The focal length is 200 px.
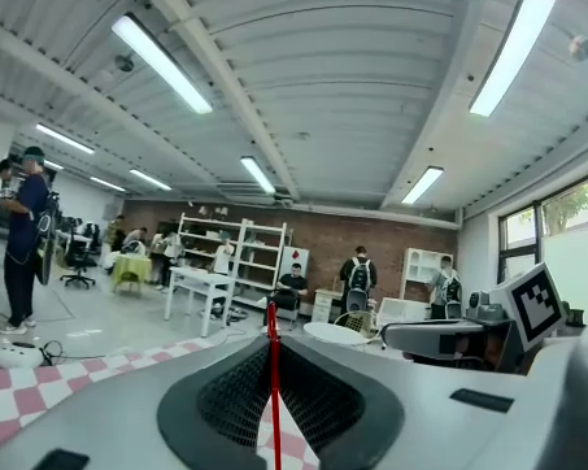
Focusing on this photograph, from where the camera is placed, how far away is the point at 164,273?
12.637ft

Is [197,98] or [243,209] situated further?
[243,209]

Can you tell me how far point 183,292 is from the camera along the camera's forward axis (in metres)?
3.976

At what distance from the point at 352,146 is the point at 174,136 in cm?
292.4

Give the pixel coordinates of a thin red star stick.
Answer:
(275, 425)

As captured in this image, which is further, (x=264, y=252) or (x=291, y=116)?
(x=264, y=252)

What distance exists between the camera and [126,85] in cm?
158.9

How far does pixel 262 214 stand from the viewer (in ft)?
16.132

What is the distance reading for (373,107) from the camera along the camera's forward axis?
183.9cm

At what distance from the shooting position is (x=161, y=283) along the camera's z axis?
12.707 ft

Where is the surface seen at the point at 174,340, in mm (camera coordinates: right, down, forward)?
(-1403, 1276, 1907)

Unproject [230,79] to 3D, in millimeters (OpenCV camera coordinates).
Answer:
(-595, -1557, 1593)

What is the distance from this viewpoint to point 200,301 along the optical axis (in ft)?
11.892

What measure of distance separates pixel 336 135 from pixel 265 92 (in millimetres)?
1066

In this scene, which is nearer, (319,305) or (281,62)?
(281,62)

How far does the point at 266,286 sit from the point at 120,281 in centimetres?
293.7

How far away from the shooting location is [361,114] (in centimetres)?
199.0

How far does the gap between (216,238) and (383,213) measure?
392.7cm
